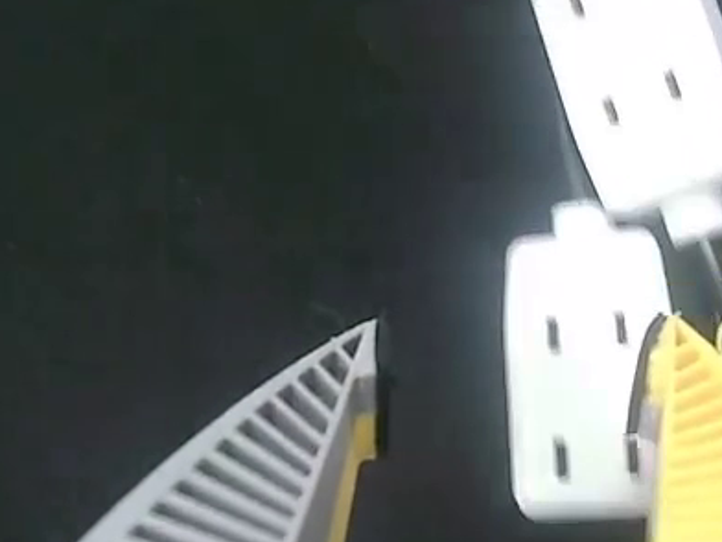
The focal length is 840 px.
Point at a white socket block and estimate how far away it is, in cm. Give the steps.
Position in the image: (575, 388)
Opposite edges: (586, 201), (586, 518)
Size in pixels = 518 − 201 = 317 px
True size ≈ 5.3 cm
Depth = focal length × true size / size in pixels = 840 × 5.3 / 317 = 14.0 cm
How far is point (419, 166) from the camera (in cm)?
17.7
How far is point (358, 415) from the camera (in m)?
0.110
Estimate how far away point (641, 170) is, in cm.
14.7
